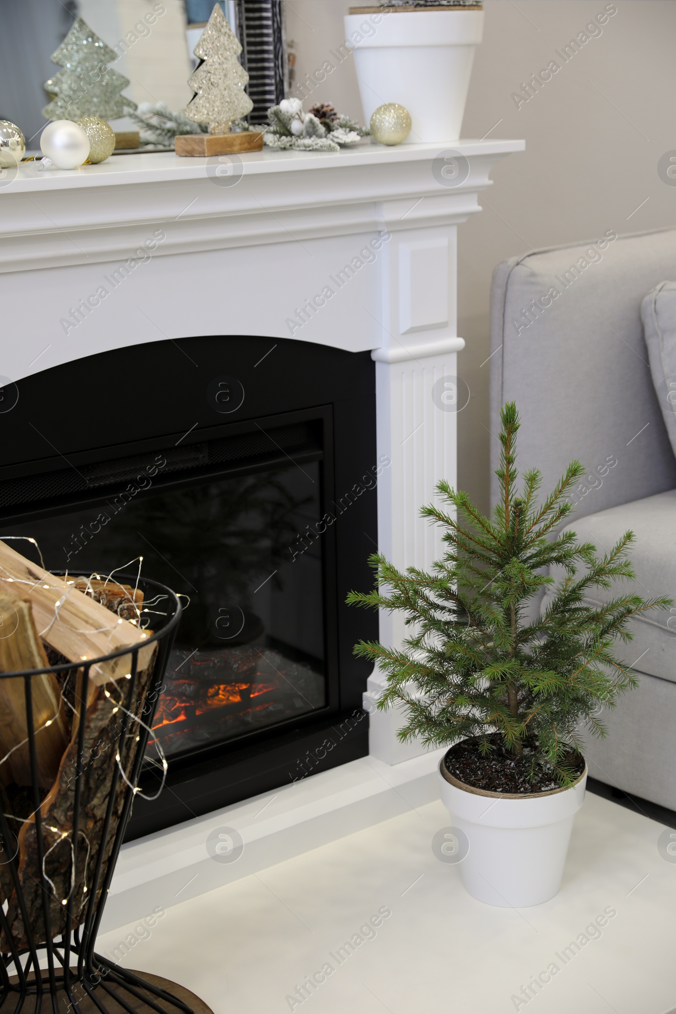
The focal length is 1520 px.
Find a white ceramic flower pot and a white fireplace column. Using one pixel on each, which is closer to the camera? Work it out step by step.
White ceramic flower pot: at (512, 840), depth ≈ 207.2 cm
White fireplace column: at (412, 411), depth ≈ 230.7 cm
Depths: 207.2 < 230.7
Answer: white ceramic flower pot
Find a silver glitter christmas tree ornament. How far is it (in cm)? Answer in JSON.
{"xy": [85, 79], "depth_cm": 208.1}
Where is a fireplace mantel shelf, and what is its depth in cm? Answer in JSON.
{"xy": [252, 164], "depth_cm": 196.9}
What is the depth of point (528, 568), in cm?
196.3
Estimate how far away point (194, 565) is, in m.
2.201
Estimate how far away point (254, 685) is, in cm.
232.3
